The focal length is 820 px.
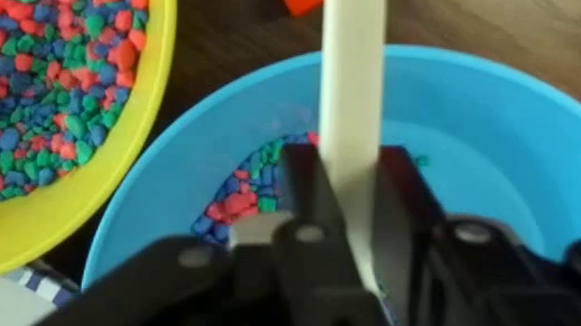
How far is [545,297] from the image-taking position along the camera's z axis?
4.30 inches

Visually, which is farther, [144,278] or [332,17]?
[332,17]

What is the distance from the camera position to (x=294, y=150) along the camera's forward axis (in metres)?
0.166

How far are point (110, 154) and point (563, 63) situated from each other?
0.503 feet

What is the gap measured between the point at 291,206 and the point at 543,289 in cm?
5.1

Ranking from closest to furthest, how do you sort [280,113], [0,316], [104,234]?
[104,234] < [280,113] < [0,316]

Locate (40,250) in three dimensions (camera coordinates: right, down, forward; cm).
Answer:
(-7.3, 2.6, 23.7)

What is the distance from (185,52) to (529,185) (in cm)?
12.3

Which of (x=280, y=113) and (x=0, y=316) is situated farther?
(x=0, y=316)

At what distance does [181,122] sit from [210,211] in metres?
0.064

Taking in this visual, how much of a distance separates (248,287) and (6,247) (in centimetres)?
14.5

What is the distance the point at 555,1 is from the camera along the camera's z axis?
11.02 inches

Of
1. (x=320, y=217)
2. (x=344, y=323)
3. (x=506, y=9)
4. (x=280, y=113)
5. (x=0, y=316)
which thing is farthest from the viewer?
(x=0, y=316)

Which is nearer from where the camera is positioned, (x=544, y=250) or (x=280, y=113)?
(x=280, y=113)

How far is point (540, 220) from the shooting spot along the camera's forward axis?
0.284 meters

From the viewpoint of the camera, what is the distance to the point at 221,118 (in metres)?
0.237

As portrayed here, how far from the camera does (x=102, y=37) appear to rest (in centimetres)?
24.7

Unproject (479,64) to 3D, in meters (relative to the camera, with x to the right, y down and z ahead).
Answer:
(0.048, -0.026, 0.218)

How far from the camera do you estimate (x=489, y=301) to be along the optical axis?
0.110m

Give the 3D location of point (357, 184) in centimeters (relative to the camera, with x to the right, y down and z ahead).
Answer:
(1.3, 0.4, 16.4)

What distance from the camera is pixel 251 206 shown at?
0.285 meters

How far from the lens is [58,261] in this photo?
30.8 centimetres

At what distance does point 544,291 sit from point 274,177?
6.95 inches
